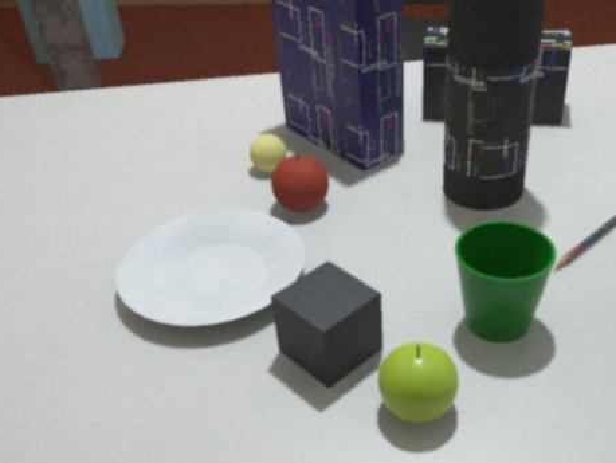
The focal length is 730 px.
how far between the ball located at (267, 152) and the bottle located at (493, 50) -> I'd say 11.1 inches.
how far between the plate located at (210, 267) and the cup located at (502, 258) -> I'd say 11.0 inches.
how far between the spot at (452, 165) and the spot at (279, 298) -> I'd say 10.8 inches.
how far between the spot at (254, 278) and the spot at (226, 287) -> I'd say 1.1 inches.
